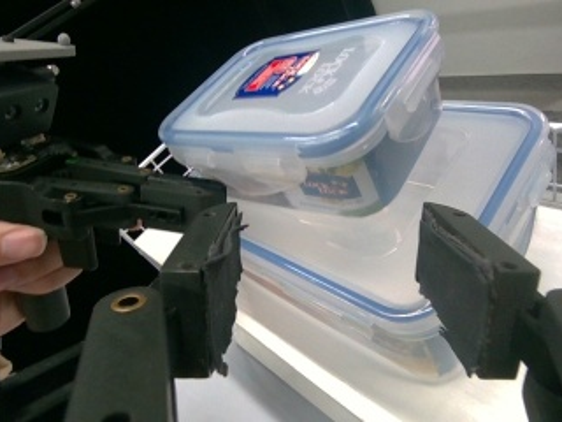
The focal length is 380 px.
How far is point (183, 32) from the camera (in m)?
1.182
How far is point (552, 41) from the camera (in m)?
1.366
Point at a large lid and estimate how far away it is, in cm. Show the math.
Position in the image: (480, 157)
Edge pixels: (283, 282), (548, 155)
Apparent size = √((548 − 283)² + (282 − 155)²) = 294 px
True size ≈ 12.6 cm
Distance from the camera = focal length × true size / apparent size = 380 × 12.6 / 294 = 16.3 cm
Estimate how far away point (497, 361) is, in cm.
7.0
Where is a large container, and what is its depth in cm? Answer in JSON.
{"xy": [327, 262], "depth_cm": 16.4}
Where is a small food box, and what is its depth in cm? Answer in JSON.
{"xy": [304, 125], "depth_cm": 13.9}
